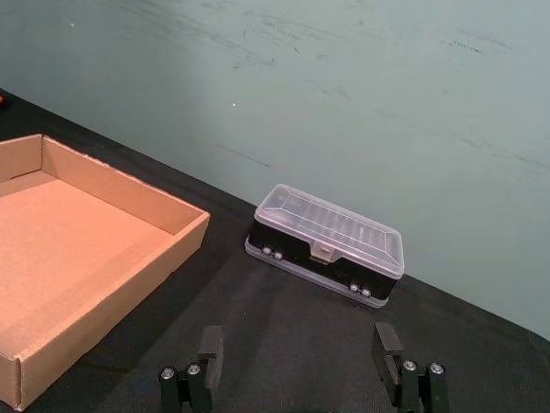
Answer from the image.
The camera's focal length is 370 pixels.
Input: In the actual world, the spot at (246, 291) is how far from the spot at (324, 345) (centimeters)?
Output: 8.2
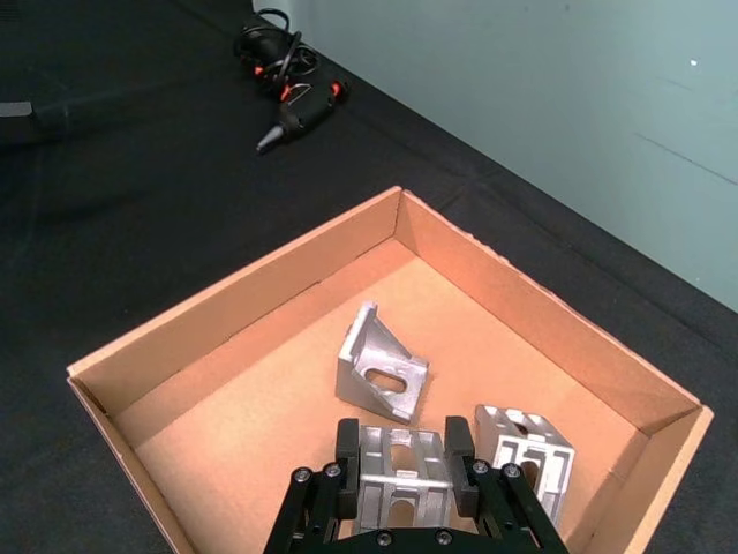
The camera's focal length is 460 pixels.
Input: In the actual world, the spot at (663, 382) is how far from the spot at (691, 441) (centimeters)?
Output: 3.1
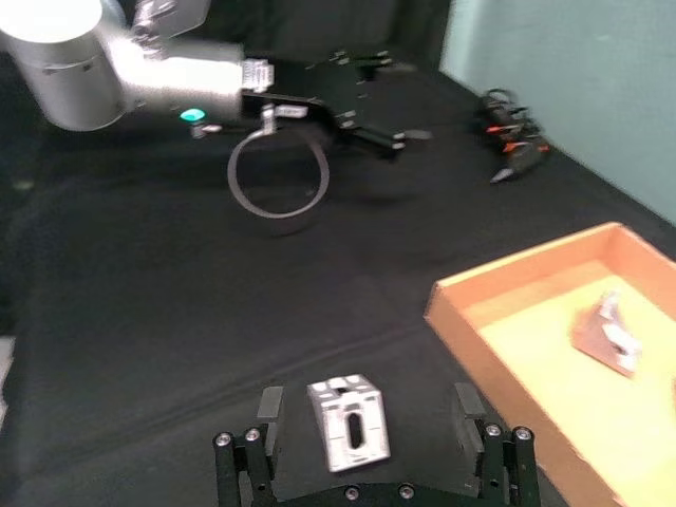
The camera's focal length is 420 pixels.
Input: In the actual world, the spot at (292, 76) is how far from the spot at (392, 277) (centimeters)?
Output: 17.8
